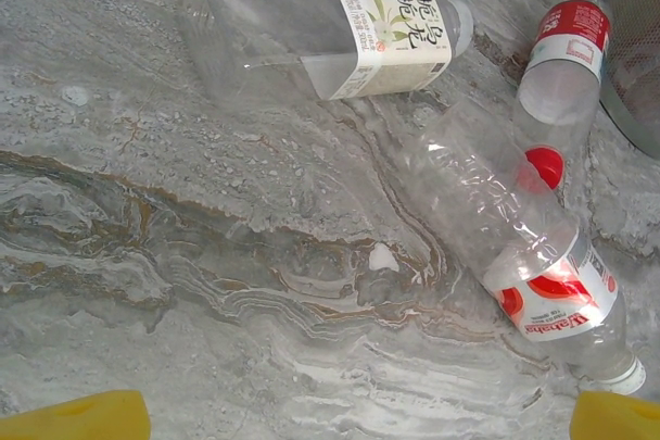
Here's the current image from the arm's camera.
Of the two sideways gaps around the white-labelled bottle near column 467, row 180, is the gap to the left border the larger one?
yes

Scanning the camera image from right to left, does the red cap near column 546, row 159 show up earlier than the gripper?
yes

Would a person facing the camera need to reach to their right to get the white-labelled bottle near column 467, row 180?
no

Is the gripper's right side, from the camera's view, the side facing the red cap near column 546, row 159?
yes

